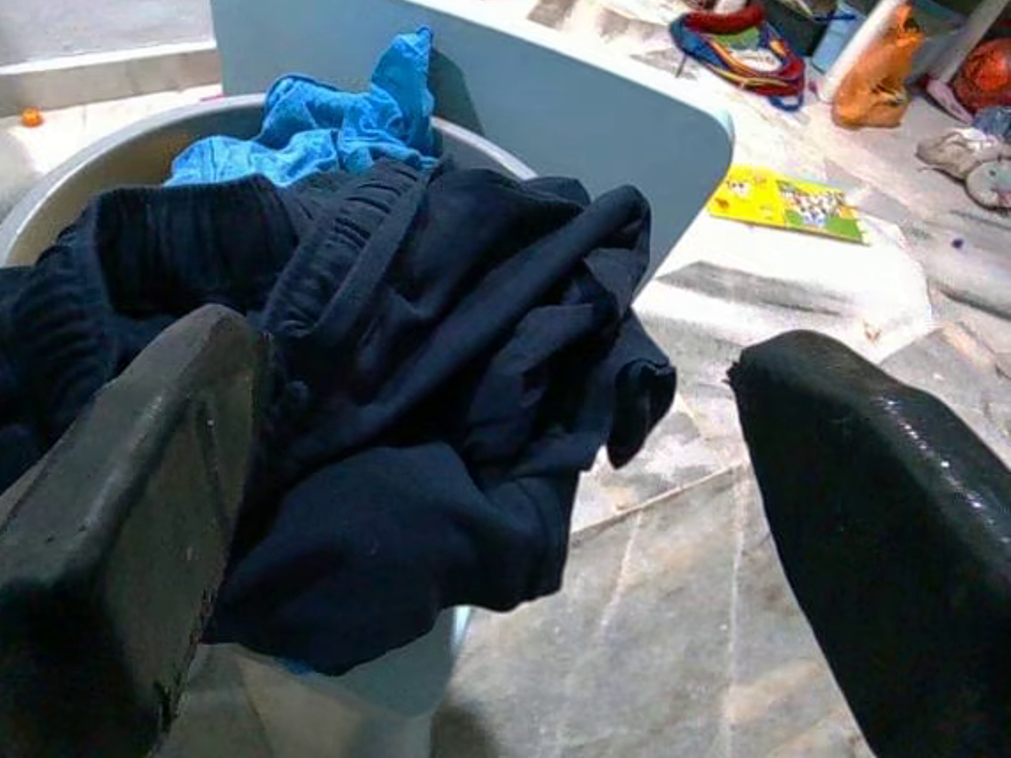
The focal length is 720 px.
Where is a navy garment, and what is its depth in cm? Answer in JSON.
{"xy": [466, 351], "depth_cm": 29.0}
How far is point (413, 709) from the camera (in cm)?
50.2
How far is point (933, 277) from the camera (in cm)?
128.6
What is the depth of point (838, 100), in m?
1.558
